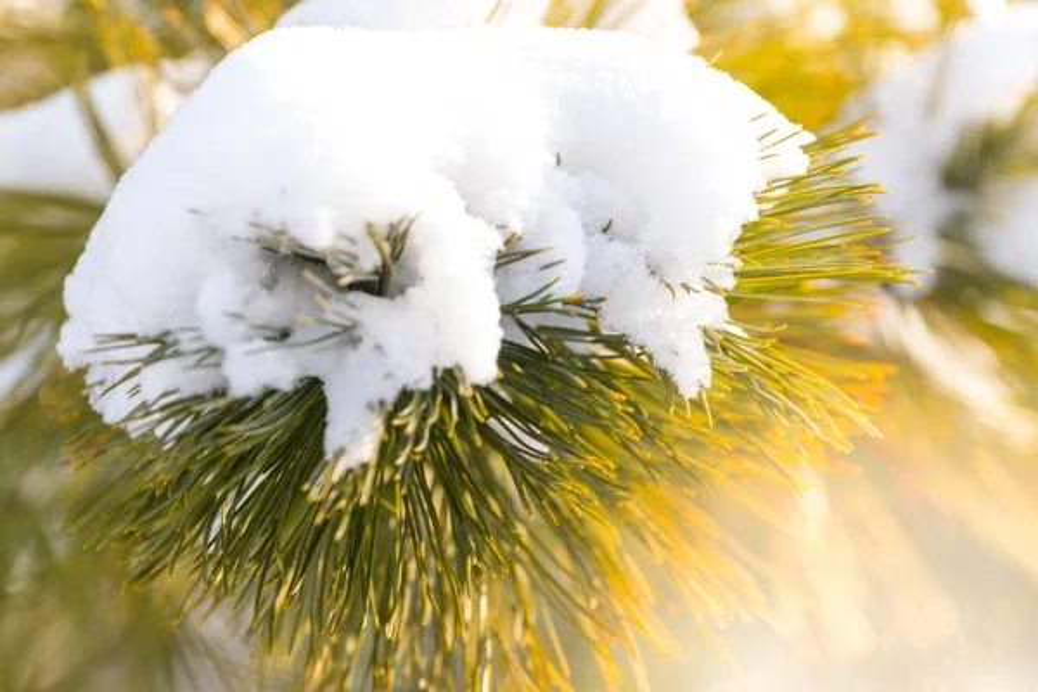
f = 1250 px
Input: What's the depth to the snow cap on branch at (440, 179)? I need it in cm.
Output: Roughly 28.9cm from the viewpoint.
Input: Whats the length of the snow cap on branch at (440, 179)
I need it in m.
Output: I'd put the snow cap on branch at (440, 179) at 0.180m.
